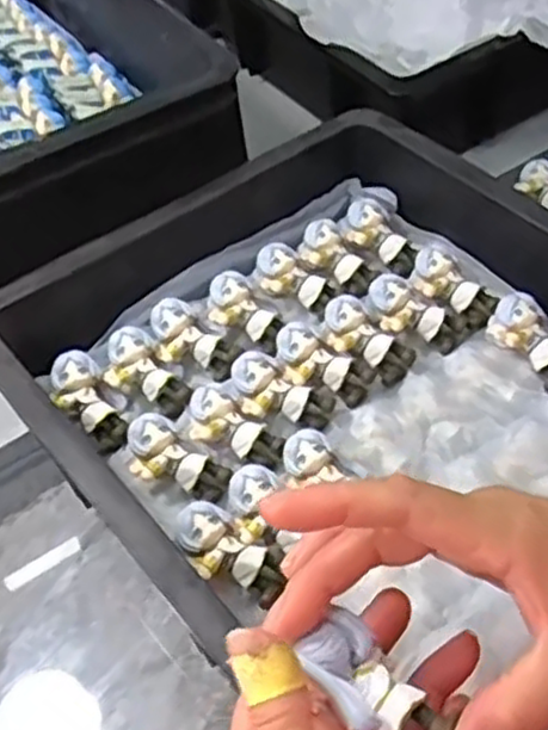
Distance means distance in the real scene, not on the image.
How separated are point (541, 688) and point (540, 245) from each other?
315 mm

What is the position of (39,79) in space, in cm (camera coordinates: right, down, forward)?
(-18.9, -23.1, 70.5)

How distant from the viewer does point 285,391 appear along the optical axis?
0.471 meters

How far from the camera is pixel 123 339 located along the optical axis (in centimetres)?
49.5

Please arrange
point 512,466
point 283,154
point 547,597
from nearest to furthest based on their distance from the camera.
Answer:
point 547,597
point 512,466
point 283,154

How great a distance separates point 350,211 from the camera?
568mm

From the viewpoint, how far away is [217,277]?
528 mm

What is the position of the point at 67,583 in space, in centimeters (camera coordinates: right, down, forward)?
(-11.3, 12.1, 45.4)

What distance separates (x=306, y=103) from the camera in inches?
28.34

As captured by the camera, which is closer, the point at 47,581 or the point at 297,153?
the point at 47,581

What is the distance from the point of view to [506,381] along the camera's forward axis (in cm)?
47.4

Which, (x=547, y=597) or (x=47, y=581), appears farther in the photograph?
(x=47, y=581)

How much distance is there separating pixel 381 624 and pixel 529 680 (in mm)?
67

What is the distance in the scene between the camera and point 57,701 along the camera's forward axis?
40.8 cm

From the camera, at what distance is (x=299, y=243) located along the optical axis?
554 millimetres

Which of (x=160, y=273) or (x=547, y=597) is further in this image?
(x=160, y=273)

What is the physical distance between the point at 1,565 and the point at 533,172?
44.3 centimetres

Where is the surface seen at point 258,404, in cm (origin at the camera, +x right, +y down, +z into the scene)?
(-0.8, 2.3, 46.5)

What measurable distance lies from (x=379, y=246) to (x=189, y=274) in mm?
127

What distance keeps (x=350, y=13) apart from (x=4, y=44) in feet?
0.978

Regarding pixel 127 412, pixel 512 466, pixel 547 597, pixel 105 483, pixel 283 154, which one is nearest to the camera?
pixel 547 597

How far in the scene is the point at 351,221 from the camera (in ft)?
1.841

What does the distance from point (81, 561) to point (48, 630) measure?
0.042 metres
